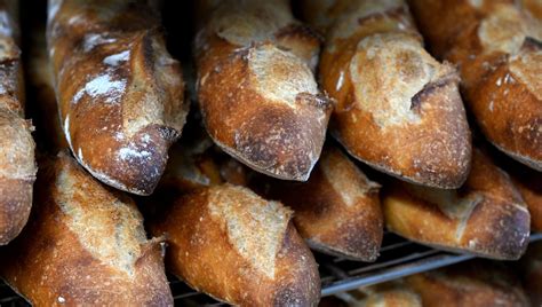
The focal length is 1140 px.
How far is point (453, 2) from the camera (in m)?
0.638
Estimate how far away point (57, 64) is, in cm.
58.0
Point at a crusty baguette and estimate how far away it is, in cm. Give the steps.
Location: (462, 213)
Opposite edges: (383, 207), (528, 218)
Apparent size = sqrt((528 - 383)^2 + (218 - 207)^2) = 145 px
Actual size ≈ 7.5 cm
Distance = focal length * actual size / apparent size = 1140 * 7.5 / 145 = 59.0 cm
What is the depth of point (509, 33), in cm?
61.1
